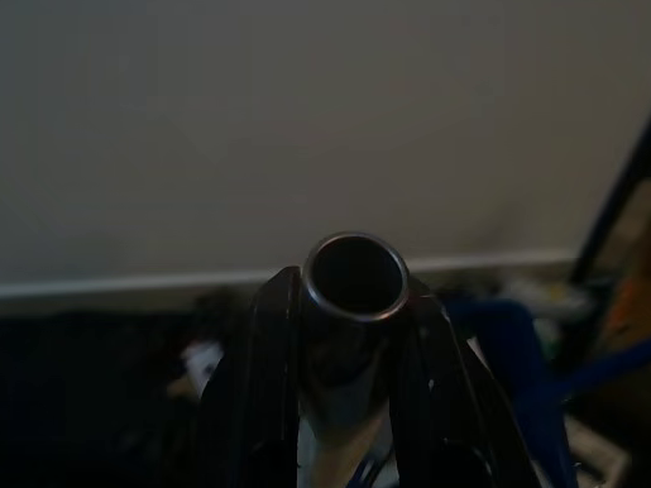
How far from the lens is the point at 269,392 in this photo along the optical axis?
0.224 feet

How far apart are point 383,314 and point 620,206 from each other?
0.575 meters

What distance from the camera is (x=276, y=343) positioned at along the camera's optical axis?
75 millimetres

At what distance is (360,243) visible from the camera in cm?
8.9

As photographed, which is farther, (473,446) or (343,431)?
(343,431)

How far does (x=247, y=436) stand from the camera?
6.3 centimetres

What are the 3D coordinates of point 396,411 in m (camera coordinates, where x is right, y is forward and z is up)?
(0.011, 0.080, -0.026)

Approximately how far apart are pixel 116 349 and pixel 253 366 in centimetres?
56.9

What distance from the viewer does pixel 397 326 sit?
82 mm

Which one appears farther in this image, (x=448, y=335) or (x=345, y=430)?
(x=345, y=430)

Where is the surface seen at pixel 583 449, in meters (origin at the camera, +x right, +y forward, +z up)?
(0.267, 0.528, -0.213)

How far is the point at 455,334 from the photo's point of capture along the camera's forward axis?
79 millimetres

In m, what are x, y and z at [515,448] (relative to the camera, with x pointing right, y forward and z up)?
(0.025, 0.067, -0.027)

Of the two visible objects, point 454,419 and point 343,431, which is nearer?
point 454,419

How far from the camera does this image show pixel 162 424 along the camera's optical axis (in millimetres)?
528

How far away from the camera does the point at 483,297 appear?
61.5 centimetres

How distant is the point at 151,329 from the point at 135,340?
21 millimetres

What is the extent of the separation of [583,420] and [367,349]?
1.872 feet

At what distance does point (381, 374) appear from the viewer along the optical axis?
0.087m

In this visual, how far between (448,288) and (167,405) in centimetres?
35.7

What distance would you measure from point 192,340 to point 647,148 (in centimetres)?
52.0
